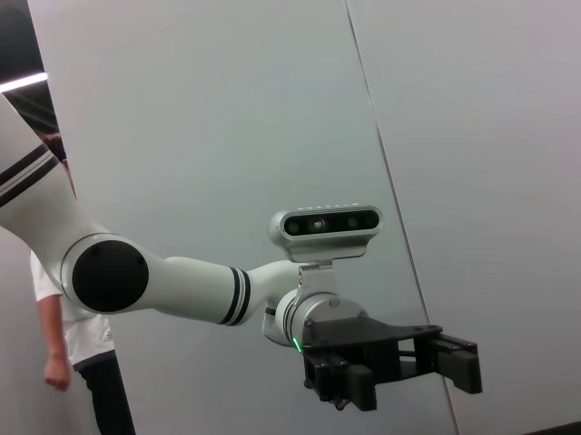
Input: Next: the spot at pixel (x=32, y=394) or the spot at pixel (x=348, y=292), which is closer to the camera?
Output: spot at pixel (x=348, y=292)
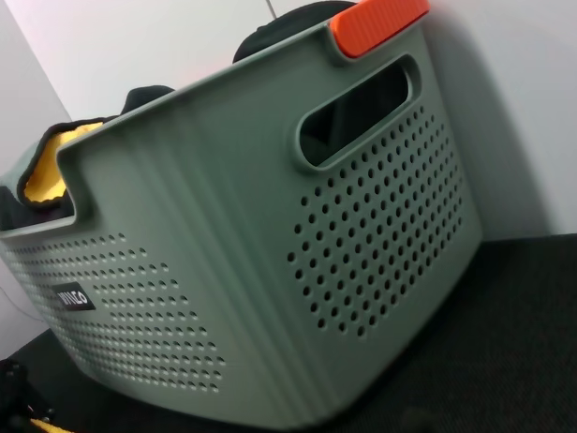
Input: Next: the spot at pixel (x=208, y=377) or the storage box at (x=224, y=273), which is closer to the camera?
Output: storage box at (x=224, y=273)
